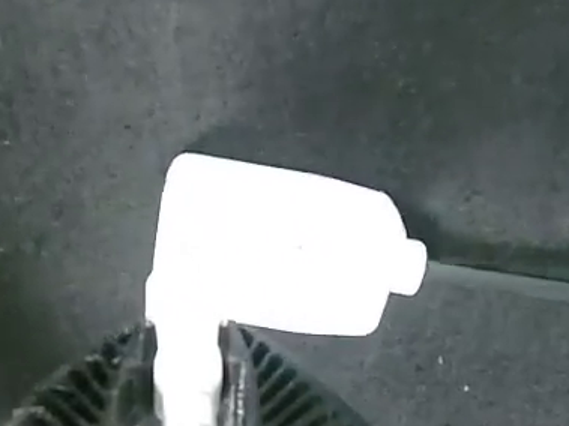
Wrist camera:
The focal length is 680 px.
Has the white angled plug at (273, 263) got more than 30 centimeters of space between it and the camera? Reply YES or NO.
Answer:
NO.
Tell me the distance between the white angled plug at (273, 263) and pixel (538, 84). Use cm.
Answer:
Around 6.2 centimeters.
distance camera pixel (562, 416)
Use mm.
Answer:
About 175 millimeters from the camera.
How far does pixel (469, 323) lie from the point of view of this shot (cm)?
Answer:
Roughly 16.3 centimeters from the viewpoint.
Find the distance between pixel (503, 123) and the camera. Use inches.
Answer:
5.6 inches or so.
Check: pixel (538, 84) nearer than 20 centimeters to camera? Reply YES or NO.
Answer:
YES.
